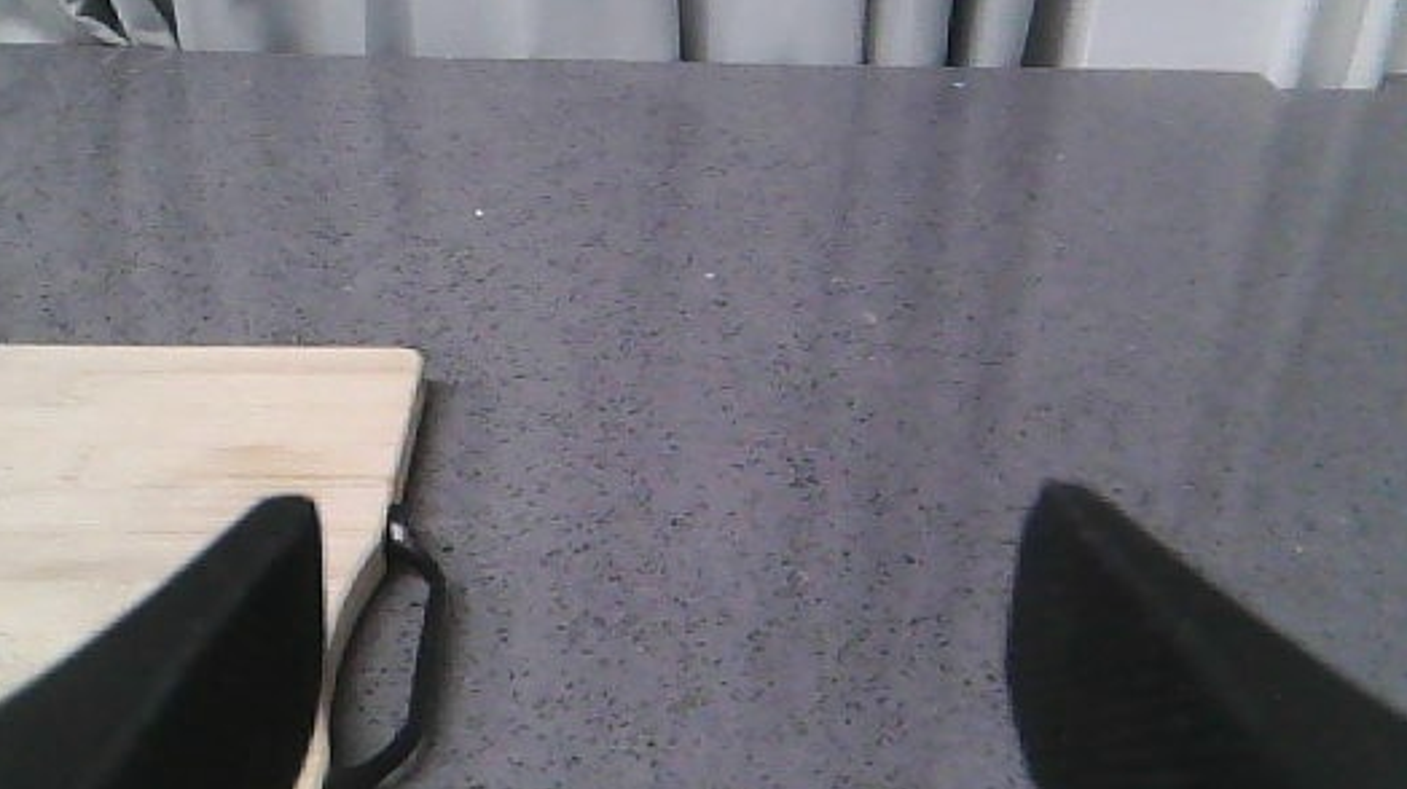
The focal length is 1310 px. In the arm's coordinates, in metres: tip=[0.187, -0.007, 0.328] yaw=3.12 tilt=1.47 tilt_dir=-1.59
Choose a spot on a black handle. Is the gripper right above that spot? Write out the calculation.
Black handle: at (433, 650)
Where the gripper would land: below the image
Error right in the image ≈ -0.076 m
Error up in the image ≈ 0.193 m
Image right, in the arm's axes = (cos(yaw), sin(yaw)) = (cos(3.12), sin(3.12)) = (-1.000, 0.022)
Image up, in the arm's axes = (-sin(yaw), cos(yaw)) = (-0.022, -1.000)
Move = error right * image right + error up * image up = -0.076 * (-1.000, 0.022) + 0.193 * (-0.022, -1.000) = (0.072, -0.195) m
New position = tip + move = (0.187, -0.007) + (0.072, -0.195) = (0.259, -0.202) m
Length of the move = sqrt(0.072^2 + (-0.195)^2) = 0.208 m
Lined up (within 0.02 m)? 0.208 >= 0.02, so no
